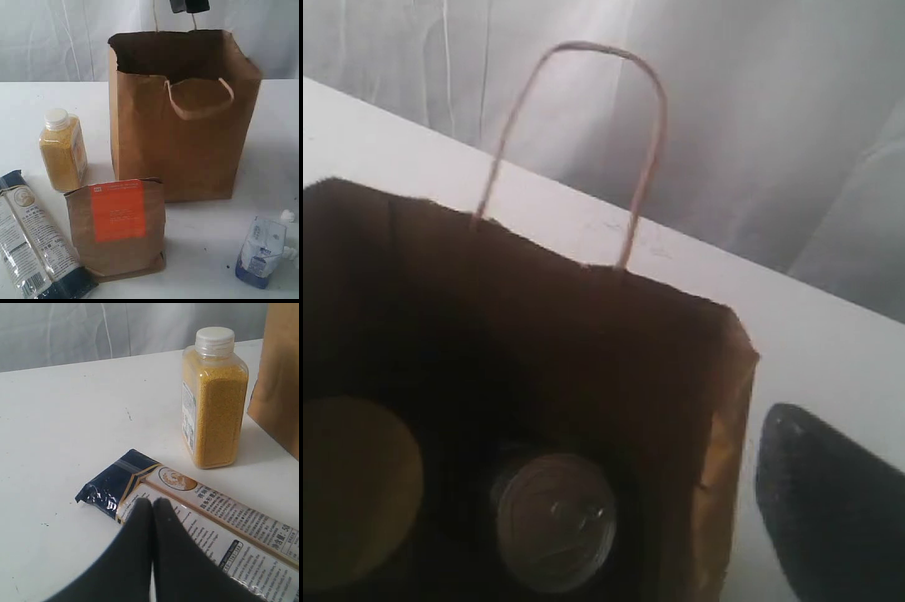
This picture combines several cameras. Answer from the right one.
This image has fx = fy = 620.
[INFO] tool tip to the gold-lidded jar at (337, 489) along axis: 129 mm
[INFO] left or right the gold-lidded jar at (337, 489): left
